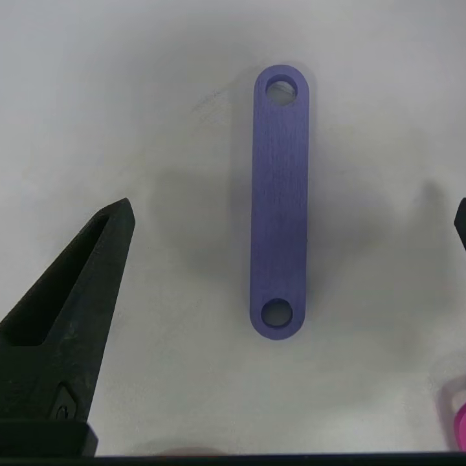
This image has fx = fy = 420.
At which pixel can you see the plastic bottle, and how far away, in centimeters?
No plastic bottle in view, so I can't say.

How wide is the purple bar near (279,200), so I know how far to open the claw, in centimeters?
Best guess: 1.8 centimeters.

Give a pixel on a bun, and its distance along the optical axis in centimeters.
I don't see the bun anywhere in the frame.

